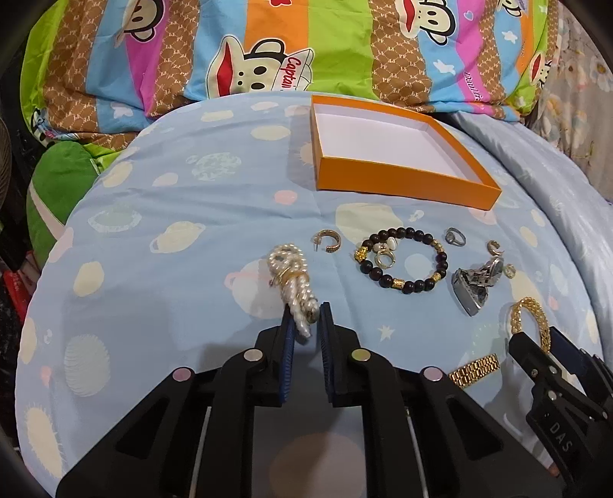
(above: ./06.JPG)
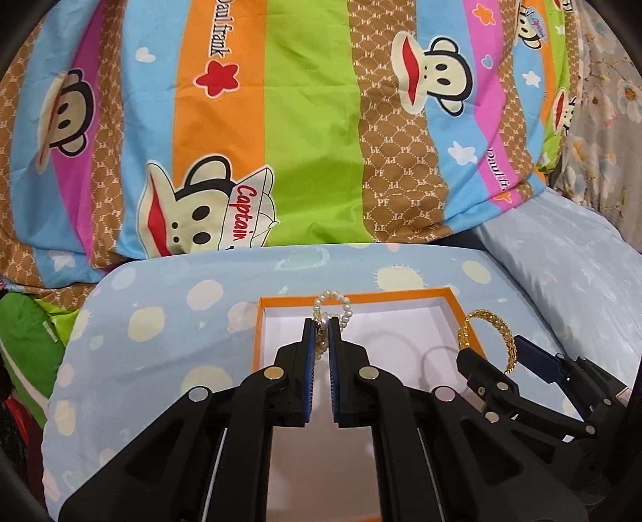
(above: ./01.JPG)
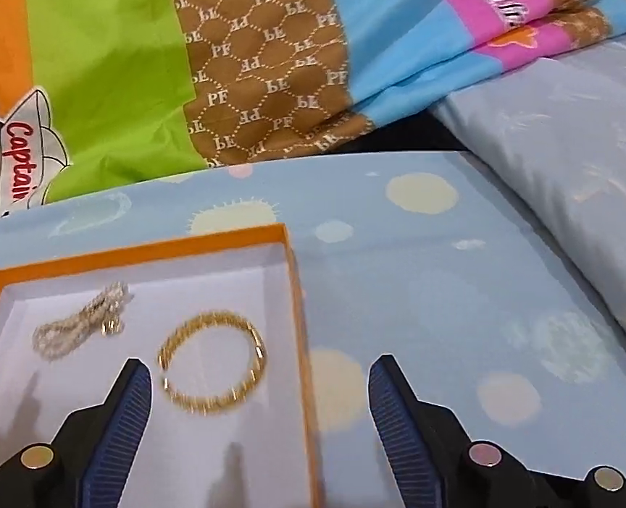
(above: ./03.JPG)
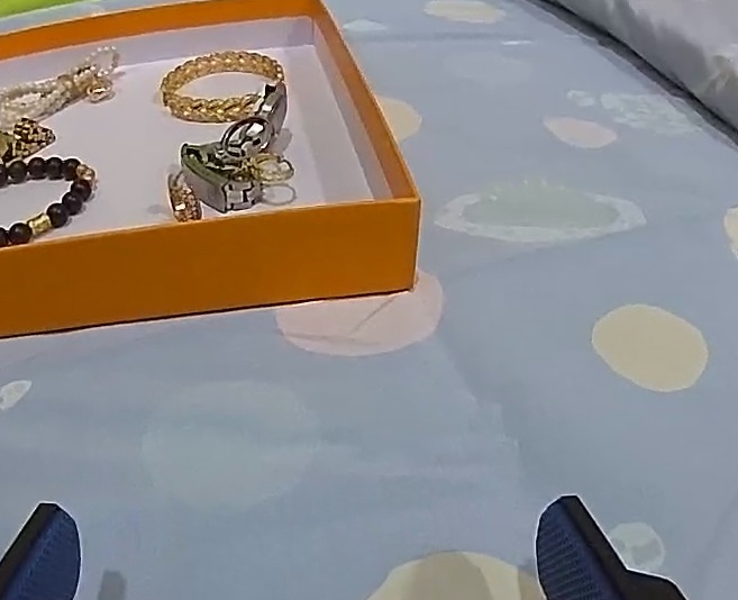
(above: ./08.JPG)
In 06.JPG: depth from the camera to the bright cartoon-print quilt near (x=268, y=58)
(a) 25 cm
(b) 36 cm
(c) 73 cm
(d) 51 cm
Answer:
(b) 36 cm
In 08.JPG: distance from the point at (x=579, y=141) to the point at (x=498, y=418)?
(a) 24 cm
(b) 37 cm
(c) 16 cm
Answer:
(c) 16 cm
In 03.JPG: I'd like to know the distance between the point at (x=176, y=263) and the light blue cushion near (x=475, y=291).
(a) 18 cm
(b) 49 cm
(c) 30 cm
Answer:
(a) 18 cm
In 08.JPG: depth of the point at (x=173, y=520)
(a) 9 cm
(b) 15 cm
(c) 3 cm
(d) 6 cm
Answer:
(b) 15 cm
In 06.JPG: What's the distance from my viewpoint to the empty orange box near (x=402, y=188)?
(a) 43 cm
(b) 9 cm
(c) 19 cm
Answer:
(c) 19 cm
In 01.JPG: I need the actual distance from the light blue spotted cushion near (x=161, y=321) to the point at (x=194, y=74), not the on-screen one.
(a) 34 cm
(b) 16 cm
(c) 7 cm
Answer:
(a) 34 cm
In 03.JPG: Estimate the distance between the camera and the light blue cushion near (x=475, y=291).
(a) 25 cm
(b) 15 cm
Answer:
(a) 25 cm
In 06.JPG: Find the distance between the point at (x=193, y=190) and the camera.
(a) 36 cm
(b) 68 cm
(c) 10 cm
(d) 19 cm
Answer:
(d) 19 cm
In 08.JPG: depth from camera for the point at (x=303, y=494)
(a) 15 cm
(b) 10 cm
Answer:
(a) 15 cm
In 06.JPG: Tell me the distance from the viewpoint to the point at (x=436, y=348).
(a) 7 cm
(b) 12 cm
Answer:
(b) 12 cm
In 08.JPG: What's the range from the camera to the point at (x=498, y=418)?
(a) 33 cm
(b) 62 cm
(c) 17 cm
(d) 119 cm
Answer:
(c) 17 cm
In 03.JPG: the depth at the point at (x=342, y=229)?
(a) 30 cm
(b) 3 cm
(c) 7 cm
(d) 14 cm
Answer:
(a) 30 cm
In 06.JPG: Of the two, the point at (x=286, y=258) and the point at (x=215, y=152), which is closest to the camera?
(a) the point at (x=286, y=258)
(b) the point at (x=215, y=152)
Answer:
(a) the point at (x=286, y=258)
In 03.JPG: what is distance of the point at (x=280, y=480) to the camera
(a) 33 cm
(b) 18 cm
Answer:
(b) 18 cm
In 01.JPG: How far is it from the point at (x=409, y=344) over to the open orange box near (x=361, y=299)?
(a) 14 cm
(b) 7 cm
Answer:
(b) 7 cm
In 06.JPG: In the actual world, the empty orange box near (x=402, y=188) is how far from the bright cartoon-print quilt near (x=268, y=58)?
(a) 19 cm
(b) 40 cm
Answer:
(b) 40 cm
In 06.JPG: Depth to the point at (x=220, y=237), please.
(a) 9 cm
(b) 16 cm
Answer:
(b) 16 cm
